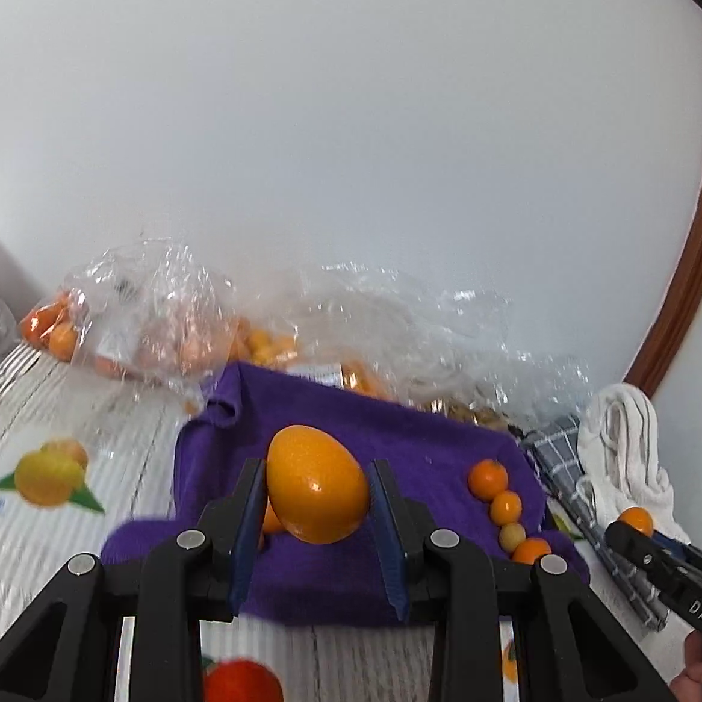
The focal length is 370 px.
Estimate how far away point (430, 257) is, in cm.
42.3
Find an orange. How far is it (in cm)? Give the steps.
Pixel: (316, 482)
Edges: (272, 504), (356, 462)
Size in pixels = √((356 − 272)² + (504 − 462)²) = 94 px
Physical size ≈ 2.9 cm
Depth = focal length × physical size ÷ size in pixels = 370 × 2.9 ÷ 94 = 11.4 cm
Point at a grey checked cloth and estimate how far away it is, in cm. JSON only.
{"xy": [551, 447], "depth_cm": 39.7}
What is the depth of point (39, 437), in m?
0.222
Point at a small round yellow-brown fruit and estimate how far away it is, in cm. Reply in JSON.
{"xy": [510, 534], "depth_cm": 27.5}
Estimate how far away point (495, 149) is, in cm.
35.1
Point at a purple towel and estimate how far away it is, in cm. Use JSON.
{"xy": [300, 583], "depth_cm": 17.9}
